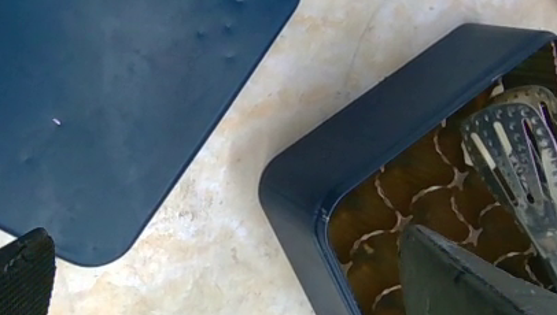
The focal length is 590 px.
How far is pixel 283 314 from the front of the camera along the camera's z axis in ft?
1.195

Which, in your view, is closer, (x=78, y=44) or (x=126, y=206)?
(x=78, y=44)

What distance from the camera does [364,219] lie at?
321 mm

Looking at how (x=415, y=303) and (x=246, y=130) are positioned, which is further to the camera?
(x=246, y=130)

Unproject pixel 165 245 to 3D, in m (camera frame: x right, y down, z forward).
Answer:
(-0.060, 0.047, 0.308)

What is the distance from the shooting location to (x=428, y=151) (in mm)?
329

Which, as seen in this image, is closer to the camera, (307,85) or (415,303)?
(415,303)

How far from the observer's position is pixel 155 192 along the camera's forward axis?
0.286m

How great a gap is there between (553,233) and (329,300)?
4.84 inches

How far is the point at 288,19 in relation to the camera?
310mm

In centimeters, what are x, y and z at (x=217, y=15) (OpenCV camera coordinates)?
(-2.9, -6.7, 27.9)

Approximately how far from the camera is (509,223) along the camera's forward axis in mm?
381

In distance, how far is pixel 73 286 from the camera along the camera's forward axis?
11.29 inches

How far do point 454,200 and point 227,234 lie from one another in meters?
0.131

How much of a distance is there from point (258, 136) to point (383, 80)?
86 millimetres

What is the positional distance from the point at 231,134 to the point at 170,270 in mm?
80

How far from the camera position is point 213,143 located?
1.004 ft

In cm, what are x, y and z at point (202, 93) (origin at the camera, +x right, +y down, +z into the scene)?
(-3.7, -3.1, 28.5)

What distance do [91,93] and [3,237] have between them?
7.8 cm

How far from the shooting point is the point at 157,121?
0.277 m

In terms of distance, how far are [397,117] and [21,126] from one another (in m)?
0.184

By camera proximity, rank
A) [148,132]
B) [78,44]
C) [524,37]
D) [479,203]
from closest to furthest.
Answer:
[78,44] < [148,132] < [524,37] < [479,203]

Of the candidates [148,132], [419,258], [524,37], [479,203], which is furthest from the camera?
[479,203]
